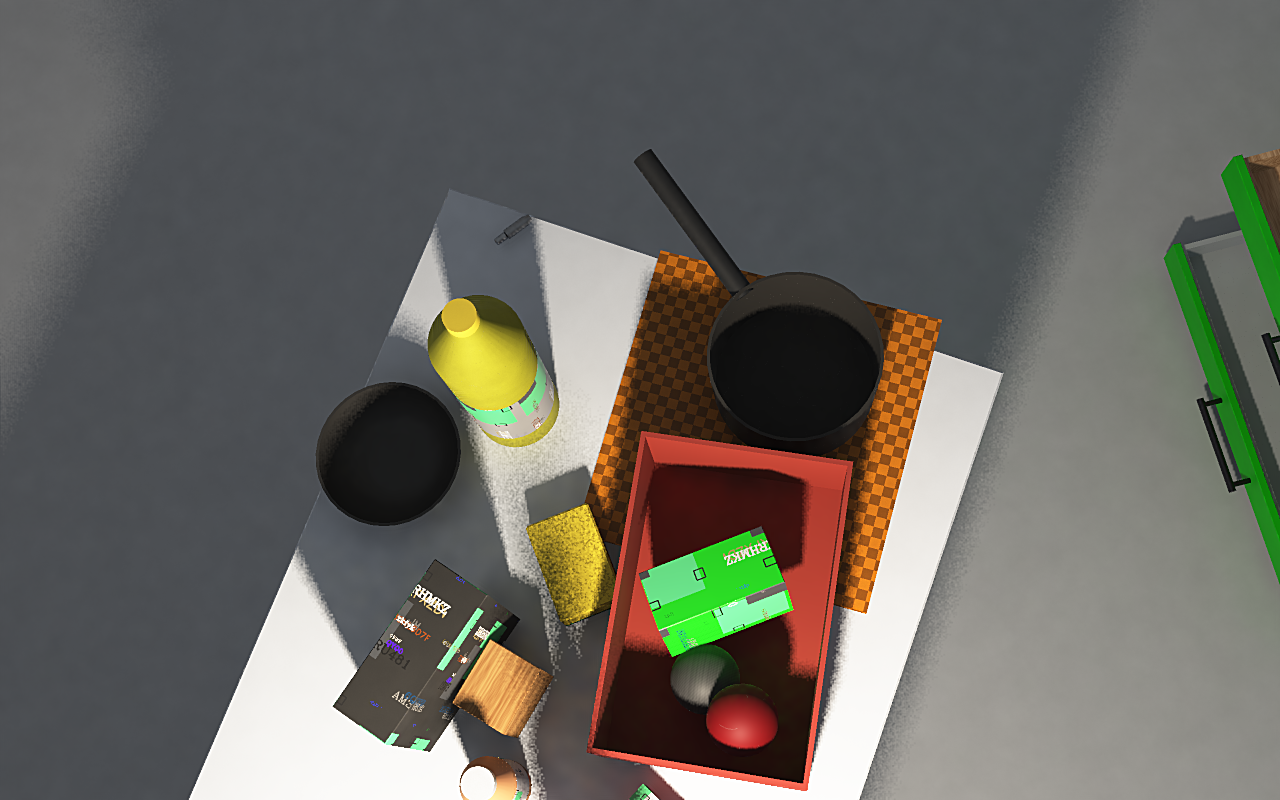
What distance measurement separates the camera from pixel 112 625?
2.50 m

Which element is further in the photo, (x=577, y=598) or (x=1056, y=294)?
(x=1056, y=294)

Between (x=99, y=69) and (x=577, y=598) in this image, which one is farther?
(x=99, y=69)

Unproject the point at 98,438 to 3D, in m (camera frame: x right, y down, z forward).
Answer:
(-0.881, 0.063, 2.578)

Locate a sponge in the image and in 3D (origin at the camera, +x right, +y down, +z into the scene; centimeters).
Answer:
(574, 563), at (-6.4, 16.0, 155.2)

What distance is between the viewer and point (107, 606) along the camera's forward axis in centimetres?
250.6

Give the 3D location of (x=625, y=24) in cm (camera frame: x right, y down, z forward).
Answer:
(-2.5, -63.6, 268.5)

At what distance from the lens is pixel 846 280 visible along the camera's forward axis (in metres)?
2.54

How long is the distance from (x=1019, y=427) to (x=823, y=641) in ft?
3.68

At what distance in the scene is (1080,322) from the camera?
249.0cm

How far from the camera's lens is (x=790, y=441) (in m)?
1.51

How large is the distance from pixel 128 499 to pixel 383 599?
1.10 meters

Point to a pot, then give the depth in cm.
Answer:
(782,345), 162.4 cm

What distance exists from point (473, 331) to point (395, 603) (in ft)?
1.24

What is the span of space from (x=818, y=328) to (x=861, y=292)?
0.93 m

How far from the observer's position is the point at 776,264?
2.56m

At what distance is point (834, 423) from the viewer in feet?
5.25

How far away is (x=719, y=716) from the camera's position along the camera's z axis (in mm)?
1441

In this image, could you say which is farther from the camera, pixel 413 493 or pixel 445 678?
pixel 413 493
